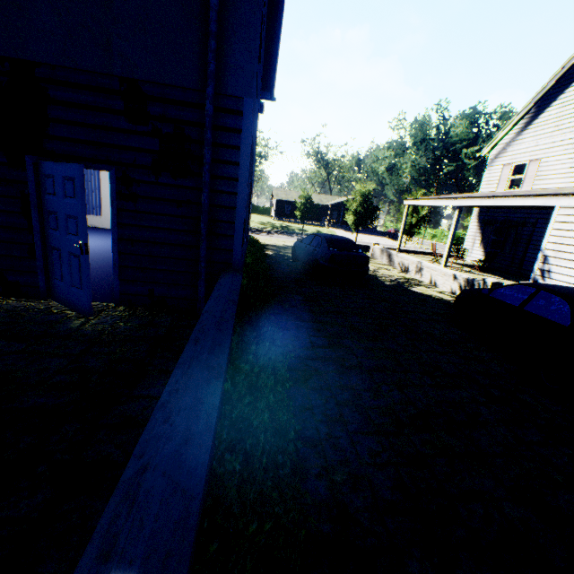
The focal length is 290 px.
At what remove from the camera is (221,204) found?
4715 mm

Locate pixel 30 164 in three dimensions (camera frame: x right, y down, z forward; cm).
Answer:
(-381, -182, 427)

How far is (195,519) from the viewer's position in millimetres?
1119

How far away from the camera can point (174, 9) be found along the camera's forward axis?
396cm

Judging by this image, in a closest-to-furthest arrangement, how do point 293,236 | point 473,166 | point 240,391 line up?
point 240,391 < point 293,236 < point 473,166

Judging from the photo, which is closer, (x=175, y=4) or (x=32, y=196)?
(x=175, y=4)

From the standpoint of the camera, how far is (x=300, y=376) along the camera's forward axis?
4.47 m

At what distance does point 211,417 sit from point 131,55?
5.00 meters

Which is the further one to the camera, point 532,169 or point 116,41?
point 532,169

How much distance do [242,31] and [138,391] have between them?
4.94 metres

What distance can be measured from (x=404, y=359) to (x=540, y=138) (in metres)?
17.5

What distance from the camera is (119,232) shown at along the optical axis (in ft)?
15.3

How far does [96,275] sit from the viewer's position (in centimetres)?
648

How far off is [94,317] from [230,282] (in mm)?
2243

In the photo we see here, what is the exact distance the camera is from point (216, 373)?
6.67ft

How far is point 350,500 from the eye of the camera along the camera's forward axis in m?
2.62

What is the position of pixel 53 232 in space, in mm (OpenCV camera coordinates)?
(-3628, -843, 4457)

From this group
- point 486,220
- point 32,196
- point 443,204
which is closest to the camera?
point 32,196

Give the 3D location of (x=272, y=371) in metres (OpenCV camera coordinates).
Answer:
(-0.18, 1.01, 3.40)

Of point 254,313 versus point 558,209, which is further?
point 558,209

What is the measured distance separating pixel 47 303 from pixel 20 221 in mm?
1346

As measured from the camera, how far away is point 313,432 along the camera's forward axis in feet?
11.0

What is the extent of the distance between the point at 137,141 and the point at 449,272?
459 inches
